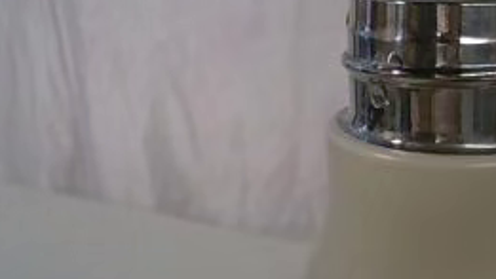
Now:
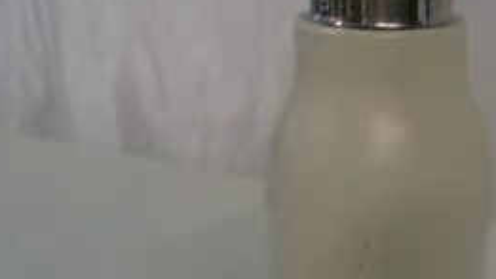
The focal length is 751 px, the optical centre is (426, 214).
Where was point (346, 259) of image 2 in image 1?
out of view
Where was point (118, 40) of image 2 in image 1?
[147, 88]
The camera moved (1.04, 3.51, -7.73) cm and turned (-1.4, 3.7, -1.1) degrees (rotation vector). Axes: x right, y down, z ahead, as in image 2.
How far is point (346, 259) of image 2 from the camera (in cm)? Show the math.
In image 1: out of view, so can't triangulate
Depth ≈ 20.0 cm
